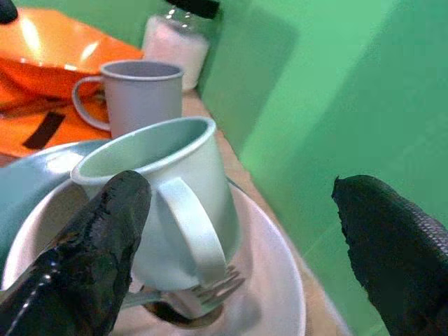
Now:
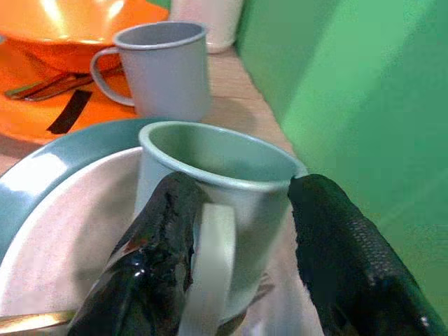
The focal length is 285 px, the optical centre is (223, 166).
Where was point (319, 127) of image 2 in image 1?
[274, 156]
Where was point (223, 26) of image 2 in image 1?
[187, 72]
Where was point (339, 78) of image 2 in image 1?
[290, 116]
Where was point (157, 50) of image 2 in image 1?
[144, 80]
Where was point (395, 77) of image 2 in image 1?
[332, 115]
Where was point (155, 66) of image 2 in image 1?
[140, 93]
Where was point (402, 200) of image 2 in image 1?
hidden
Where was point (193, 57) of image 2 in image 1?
[172, 90]
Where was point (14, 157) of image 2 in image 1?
out of view
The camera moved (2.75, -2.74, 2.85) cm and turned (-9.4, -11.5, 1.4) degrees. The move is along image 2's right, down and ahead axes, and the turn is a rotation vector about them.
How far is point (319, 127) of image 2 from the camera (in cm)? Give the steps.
Same point in image 1: (274, 156)
Lens distortion: small
With the camera's turn undone = (274, 156) rotated by (9.4, 11.5, -1.4) degrees = (337, 104)
Disparity in y = 104 - 127 = -23 px
Pixels from centre = 104 - 166 = -62 px
Depth = (focal length × move down - pixels from centre × move ahead) / disparity = (285 × (-2.74) - (-62) × 2.85) / (-23) = (-780.9 - (-176.7)) / (-23) = -604.2 / (-23) = 26.3 cm
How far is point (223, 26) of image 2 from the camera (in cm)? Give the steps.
Same point in image 1: (187, 72)
Lens distortion: small
With the camera's turn undone = (187, 72) rotated by (9.4, 11.5, -1.4) degrees = (241, 18)
Disparity in x = 241 - 223 = 18 px
Pixels from centre = 241 - 223 = 18 px
Depth = (focal length × move right - pixels from centre × move ahead) / disparity = (285 × 2.75 - 18 × 2.85) / 18 = (783.75 - 51.3) / 18 = 732.45 / 18 = 40.7 cm
